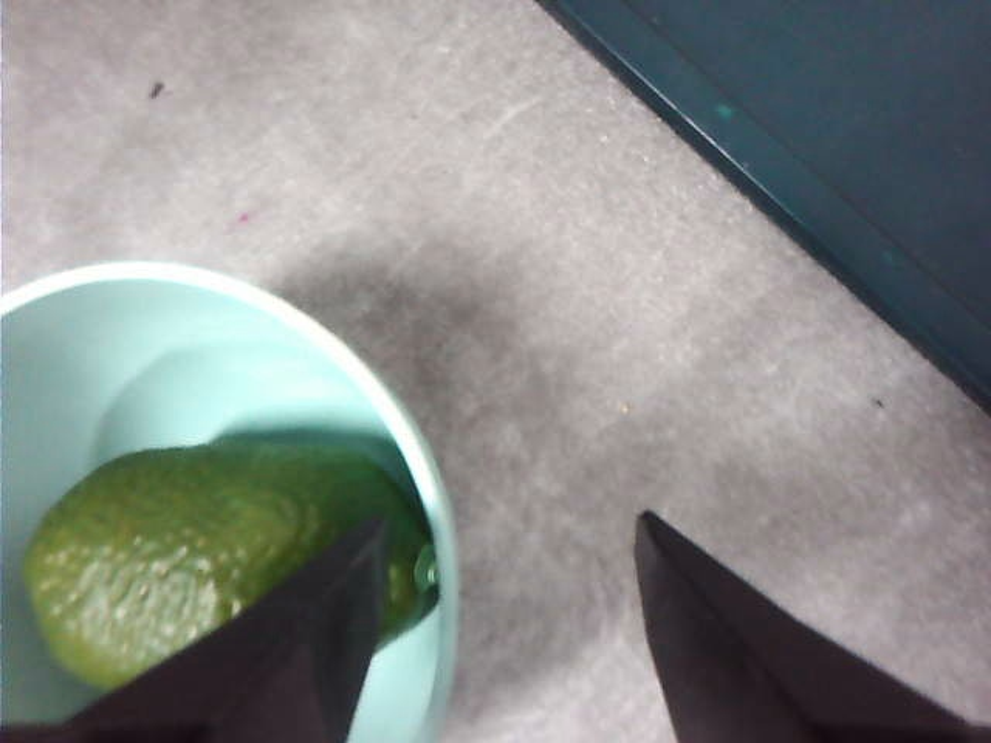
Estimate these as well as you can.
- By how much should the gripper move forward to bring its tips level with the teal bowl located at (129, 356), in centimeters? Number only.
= 4.1
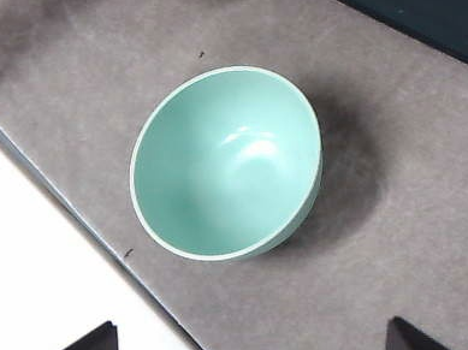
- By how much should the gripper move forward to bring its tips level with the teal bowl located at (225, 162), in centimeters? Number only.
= 25.2
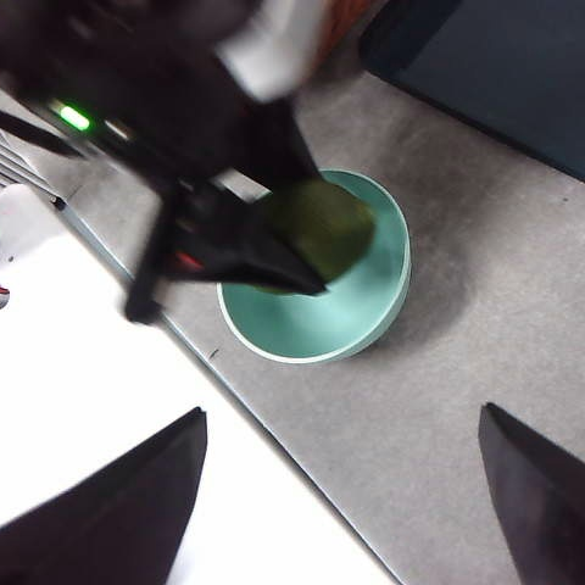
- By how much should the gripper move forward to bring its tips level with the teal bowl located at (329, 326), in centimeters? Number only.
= 21.9
